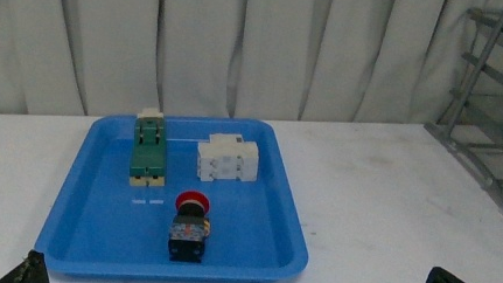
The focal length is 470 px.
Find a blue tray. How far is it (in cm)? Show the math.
Position in the image: (104, 216)
Opposite edges: (60, 192), (294, 204)
Span in the image = √((294 − 60)² + (204 − 192)²) = 234 px
Real span ≈ 26.4 cm
Distance from the camera = focal length × real span ÷ span in the image = 470 × 26.4 ÷ 234 = 53.0 cm
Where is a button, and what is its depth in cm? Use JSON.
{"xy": [189, 225], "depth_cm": 48.3}
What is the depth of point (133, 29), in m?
0.669
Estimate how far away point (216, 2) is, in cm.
64.6
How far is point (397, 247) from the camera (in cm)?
50.9
